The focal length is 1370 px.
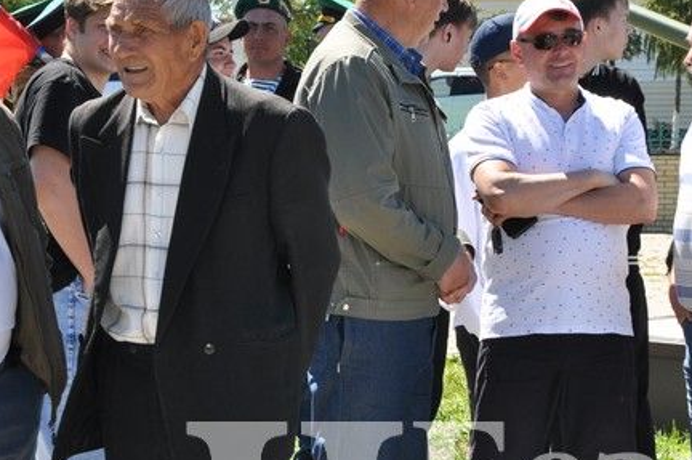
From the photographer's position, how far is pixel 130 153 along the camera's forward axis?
364 centimetres

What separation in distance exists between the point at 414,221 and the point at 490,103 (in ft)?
2.63

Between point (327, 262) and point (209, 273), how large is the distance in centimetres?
30

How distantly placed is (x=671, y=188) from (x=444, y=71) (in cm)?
1785

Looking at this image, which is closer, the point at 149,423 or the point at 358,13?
the point at 149,423

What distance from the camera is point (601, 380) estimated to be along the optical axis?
4.49m

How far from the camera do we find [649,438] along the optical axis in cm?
565

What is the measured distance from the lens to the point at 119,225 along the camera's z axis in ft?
11.9

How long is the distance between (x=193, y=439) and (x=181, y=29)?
102 cm

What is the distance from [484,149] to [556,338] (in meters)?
0.67

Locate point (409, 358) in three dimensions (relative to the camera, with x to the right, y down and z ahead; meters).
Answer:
(0.20, 0.40, 4.28)

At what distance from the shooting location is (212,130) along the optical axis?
3.48m

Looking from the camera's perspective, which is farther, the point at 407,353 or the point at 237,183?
the point at 407,353

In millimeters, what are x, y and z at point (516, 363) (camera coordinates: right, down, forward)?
(562, 438, 4477)

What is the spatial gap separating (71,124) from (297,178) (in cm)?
76

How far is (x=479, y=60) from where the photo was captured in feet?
19.7

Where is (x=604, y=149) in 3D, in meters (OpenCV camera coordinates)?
(0.86, -0.27, 4.50)

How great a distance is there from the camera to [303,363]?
3548mm

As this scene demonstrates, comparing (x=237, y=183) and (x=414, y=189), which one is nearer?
(x=237, y=183)

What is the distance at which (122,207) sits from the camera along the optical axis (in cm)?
362

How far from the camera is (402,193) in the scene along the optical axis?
4.23m
